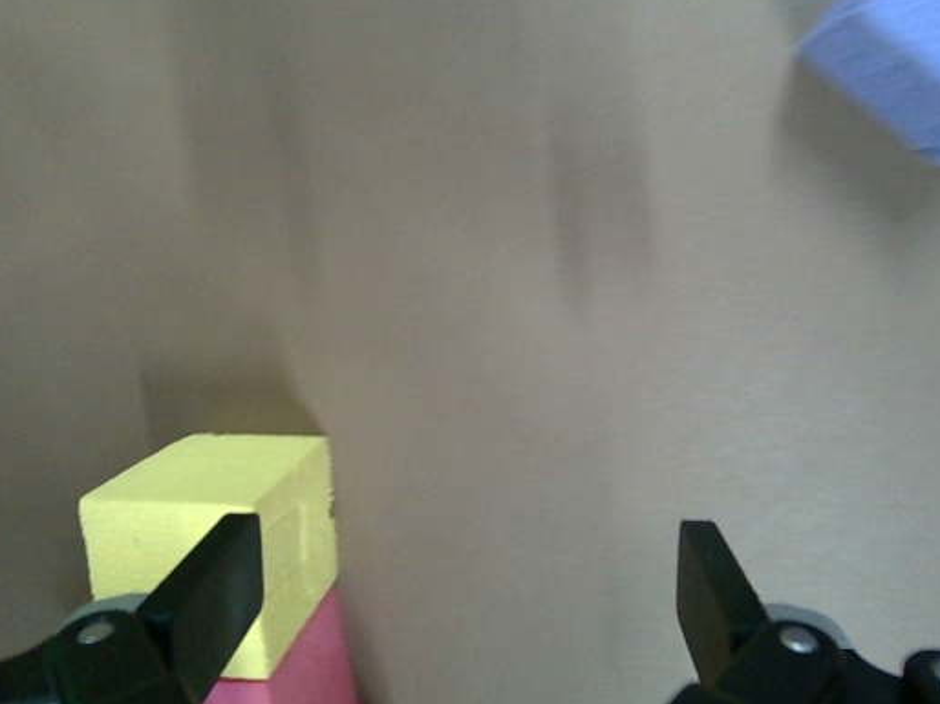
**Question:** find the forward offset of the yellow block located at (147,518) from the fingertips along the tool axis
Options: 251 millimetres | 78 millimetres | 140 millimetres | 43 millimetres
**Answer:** 43 millimetres

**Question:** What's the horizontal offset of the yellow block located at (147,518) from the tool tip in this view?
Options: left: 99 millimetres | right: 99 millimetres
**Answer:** left: 99 millimetres

